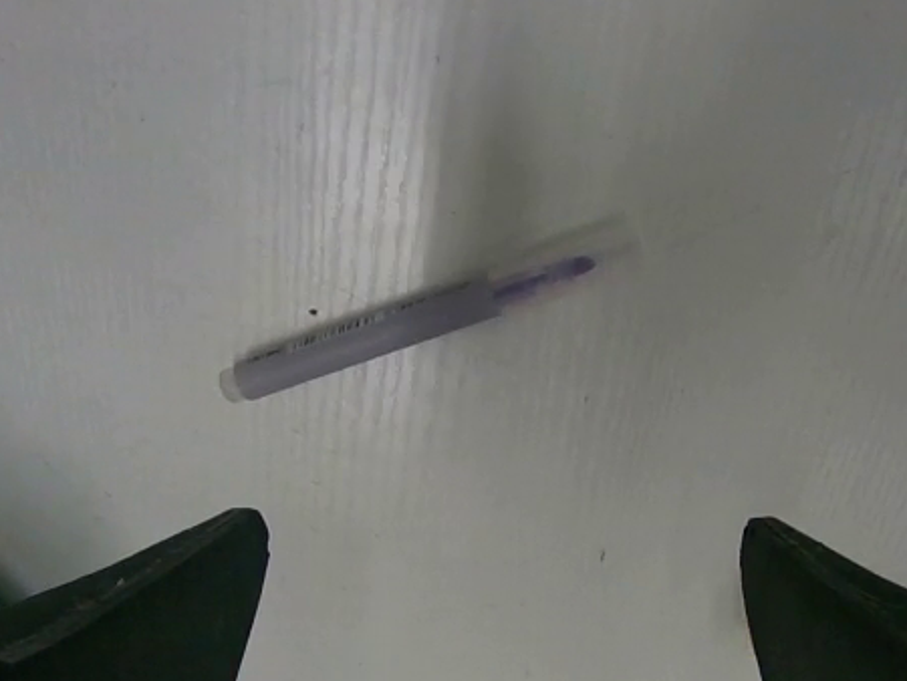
The lateral move that lines the hand up with the light-blue pen is 2.6 centimetres to the left.
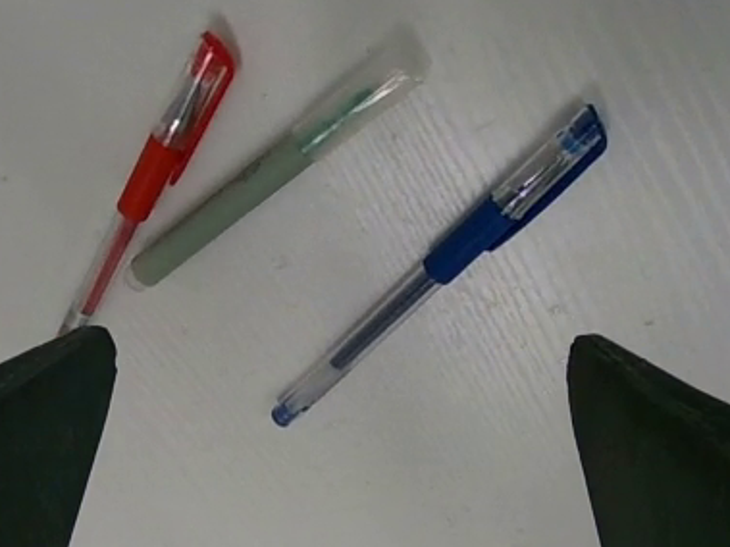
The lateral move that lines the hand up with the red pen @ (172, 143) is 5.1 centimetres to the left.
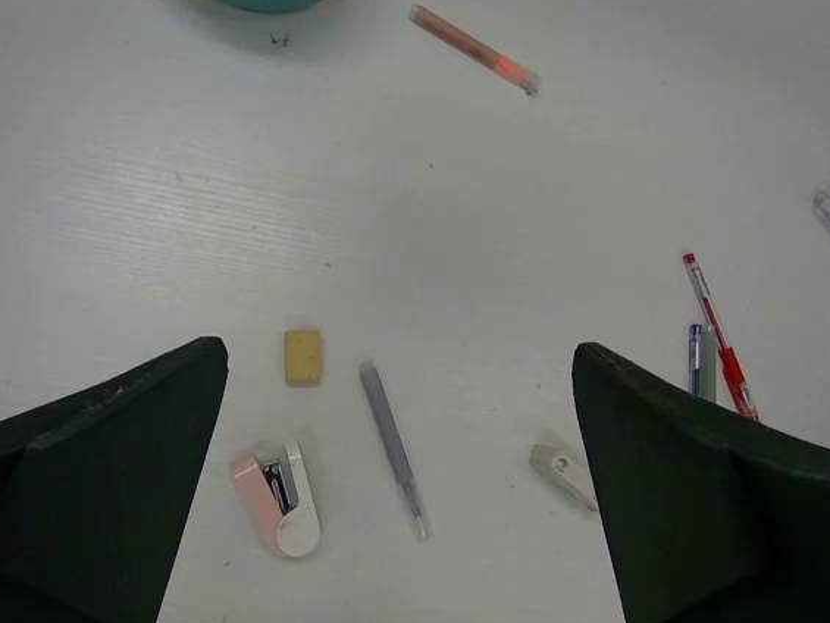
The lateral move that lines the hand up with the blue pen @ (695, 331) is 23.1 centimetres to the right.
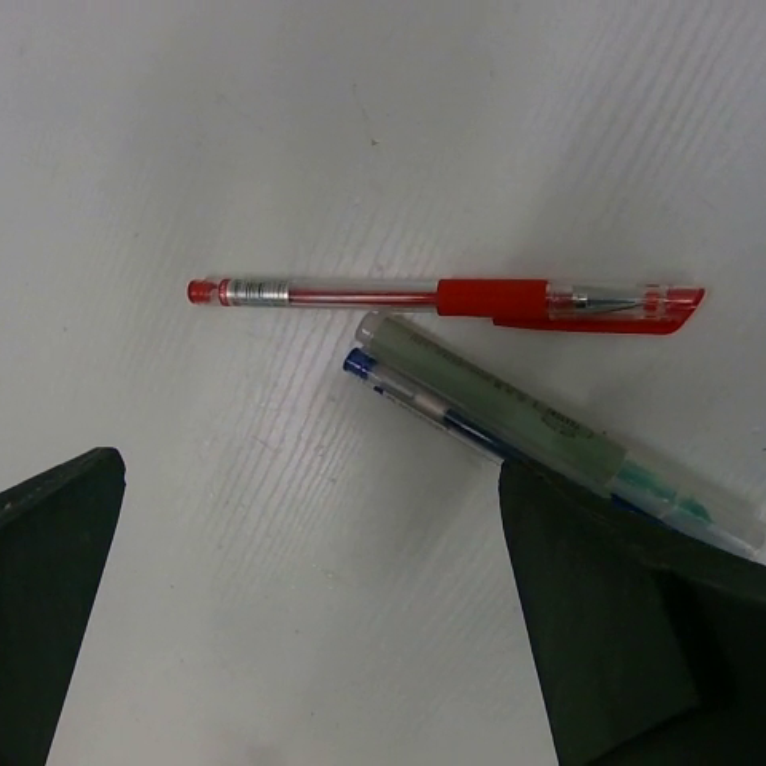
The lateral move that lines the hand up with the red pen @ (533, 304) is 5.9 centimetres to the right.
